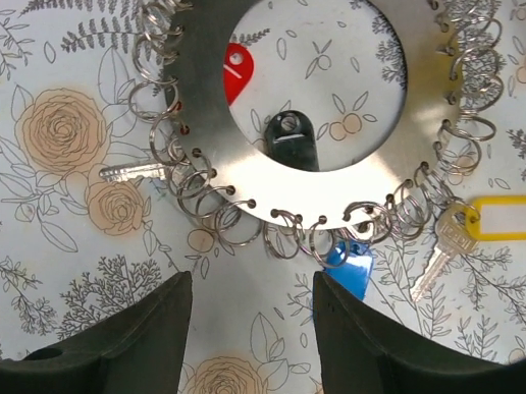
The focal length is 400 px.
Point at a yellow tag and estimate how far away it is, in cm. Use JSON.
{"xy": [515, 218], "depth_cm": 19.9}
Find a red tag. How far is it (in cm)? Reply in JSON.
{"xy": [239, 62], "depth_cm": 18.5}
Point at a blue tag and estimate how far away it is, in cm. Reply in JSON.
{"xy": [352, 276], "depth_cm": 19.3}
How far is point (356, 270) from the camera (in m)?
0.193
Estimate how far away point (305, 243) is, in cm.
19.5
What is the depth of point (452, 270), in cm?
20.1
